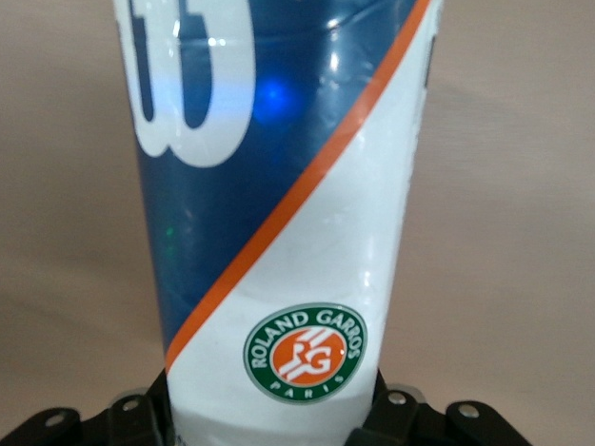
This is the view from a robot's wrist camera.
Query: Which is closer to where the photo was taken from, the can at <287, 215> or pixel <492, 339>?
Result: the can at <287, 215>
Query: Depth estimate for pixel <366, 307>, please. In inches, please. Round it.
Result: 4 in
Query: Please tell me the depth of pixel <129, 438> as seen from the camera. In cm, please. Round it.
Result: 9 cm
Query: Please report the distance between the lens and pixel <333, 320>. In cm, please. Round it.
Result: 10 cm
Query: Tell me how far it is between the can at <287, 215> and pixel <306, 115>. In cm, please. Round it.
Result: 2 cm
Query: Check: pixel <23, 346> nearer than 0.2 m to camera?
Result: nope
